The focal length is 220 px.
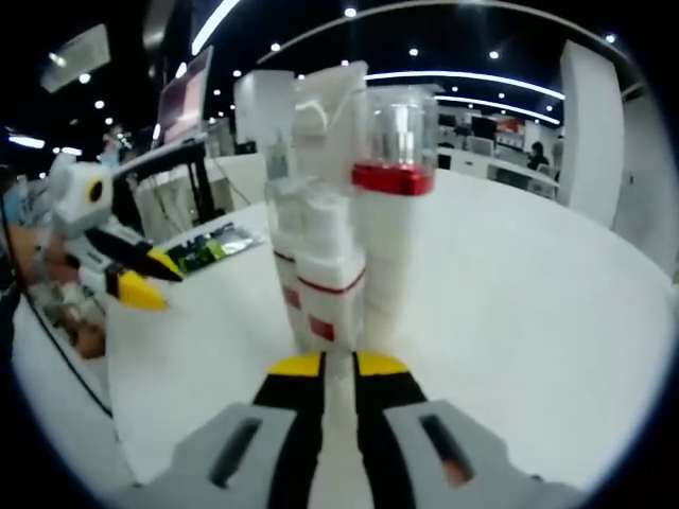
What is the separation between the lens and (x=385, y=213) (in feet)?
0.33

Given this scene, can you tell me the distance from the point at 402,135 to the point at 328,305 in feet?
0.29

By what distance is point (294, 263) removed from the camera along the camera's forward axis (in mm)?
105

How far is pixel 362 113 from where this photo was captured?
0.309 ft

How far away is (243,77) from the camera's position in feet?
9.72

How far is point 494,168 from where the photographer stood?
183.3cm

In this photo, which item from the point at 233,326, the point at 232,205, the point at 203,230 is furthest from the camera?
the point at 232,205

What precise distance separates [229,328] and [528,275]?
37.5cm

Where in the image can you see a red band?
(335,291)

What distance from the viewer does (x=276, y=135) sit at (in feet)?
11.92

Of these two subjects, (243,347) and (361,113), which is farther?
(243,347)

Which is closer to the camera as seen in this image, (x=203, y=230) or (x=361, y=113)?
(x=361, y=113)

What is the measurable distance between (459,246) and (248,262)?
0.30m

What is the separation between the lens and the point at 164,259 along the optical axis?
0.612 ft

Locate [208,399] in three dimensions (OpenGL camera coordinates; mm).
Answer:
(-100, -112, -119)

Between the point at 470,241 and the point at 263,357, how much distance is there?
328 millimetres

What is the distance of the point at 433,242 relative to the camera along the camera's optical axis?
0.31m

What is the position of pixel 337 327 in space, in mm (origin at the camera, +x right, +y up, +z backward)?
(-1, -38, -110)
